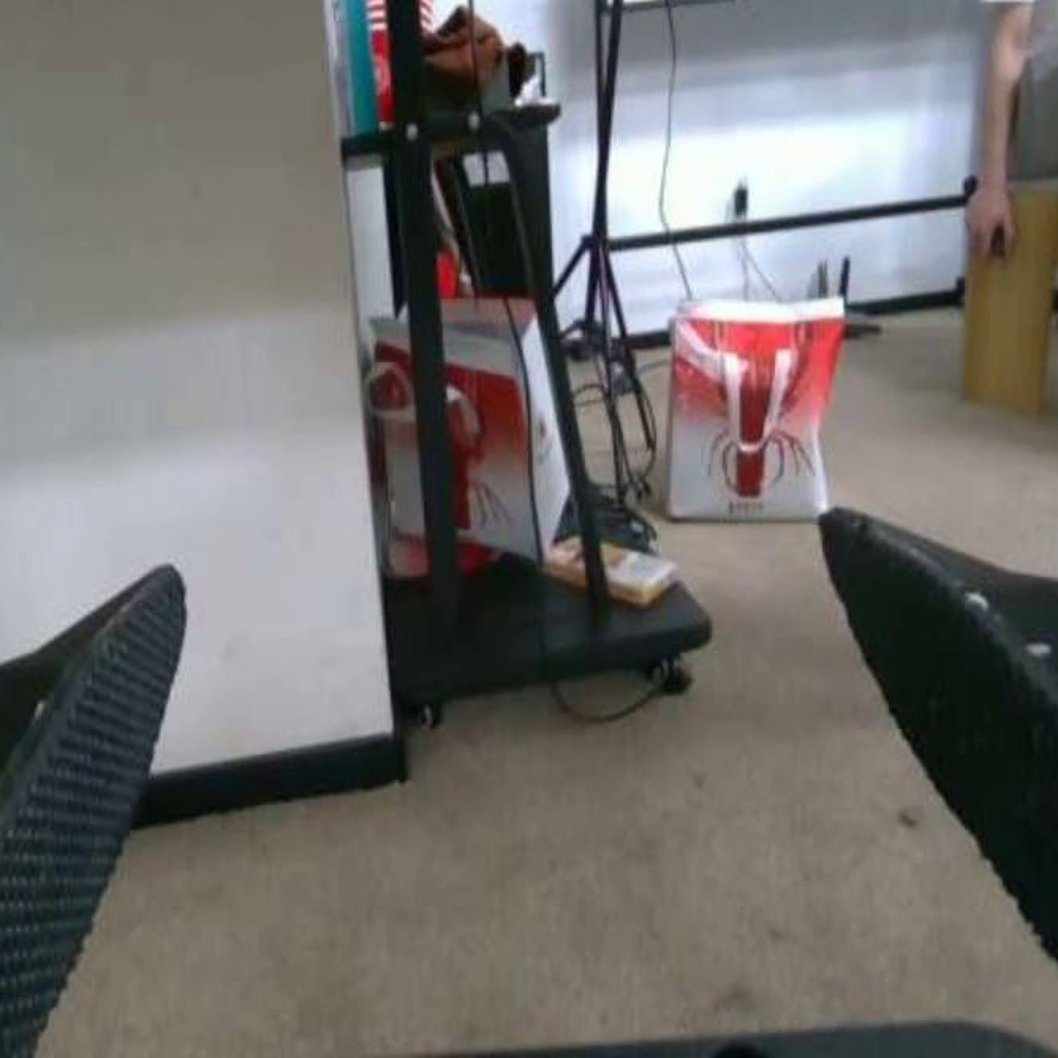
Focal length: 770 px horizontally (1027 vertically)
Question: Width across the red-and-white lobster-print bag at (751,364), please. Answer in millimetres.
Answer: 260 mm

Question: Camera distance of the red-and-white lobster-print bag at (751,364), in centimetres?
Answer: 137.4 cm

